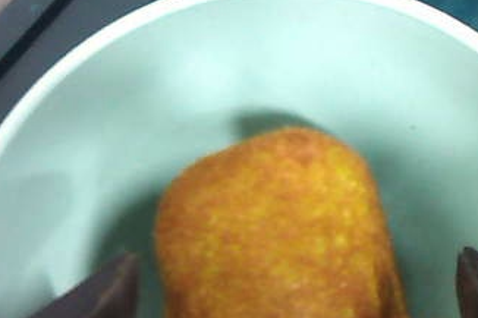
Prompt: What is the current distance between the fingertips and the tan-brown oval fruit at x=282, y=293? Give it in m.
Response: 0.009 m.

